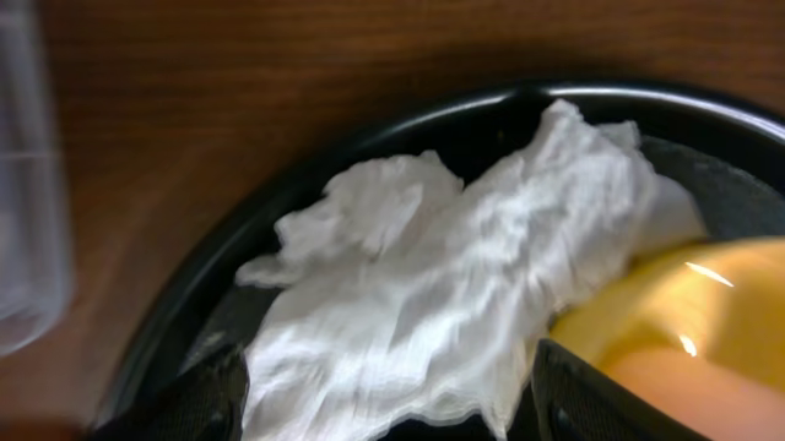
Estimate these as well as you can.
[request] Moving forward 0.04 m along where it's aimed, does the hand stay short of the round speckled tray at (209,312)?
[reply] Yep.
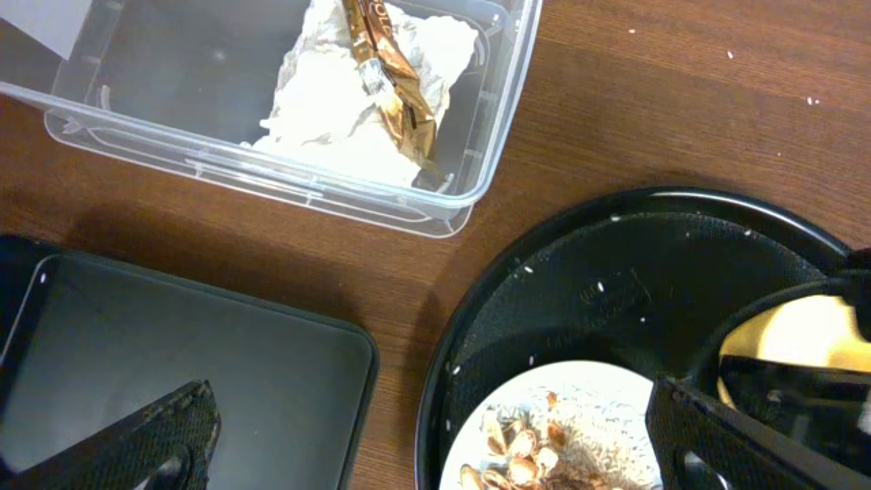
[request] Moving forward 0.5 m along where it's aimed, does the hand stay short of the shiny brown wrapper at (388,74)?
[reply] Nope.
